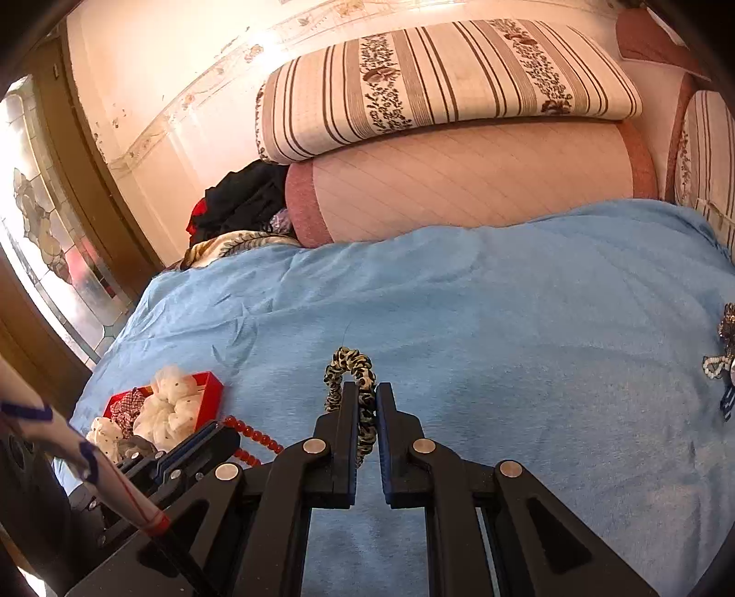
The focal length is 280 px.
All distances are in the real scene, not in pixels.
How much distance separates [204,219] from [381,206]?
0.577 m

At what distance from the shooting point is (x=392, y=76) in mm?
336

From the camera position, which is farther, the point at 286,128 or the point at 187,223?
the point at 187,223

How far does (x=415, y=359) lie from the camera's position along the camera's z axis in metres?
0.264

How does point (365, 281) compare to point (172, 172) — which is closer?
point (365, 281)

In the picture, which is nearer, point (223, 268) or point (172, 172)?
point (223, 268)

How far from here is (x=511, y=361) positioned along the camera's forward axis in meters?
0.225

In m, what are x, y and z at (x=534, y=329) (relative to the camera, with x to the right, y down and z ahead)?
(0.169, 0.012, 0.241)

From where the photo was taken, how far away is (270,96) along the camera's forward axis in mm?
419

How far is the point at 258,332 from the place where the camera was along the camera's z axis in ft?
1.230

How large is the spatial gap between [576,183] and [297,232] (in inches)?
22.15

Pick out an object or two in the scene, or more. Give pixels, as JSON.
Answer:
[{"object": "beaded trinket", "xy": [714, 363]}, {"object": "leopard-print hair tie", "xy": [349, 368]}]

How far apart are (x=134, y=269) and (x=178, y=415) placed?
1059mm

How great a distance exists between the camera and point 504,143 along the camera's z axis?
0.358 m

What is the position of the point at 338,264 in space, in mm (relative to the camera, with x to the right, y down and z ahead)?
(-39, -86, 454)

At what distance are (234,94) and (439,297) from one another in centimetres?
84.6

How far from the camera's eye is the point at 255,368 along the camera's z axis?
327 millimetres

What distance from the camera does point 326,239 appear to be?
0.547 m
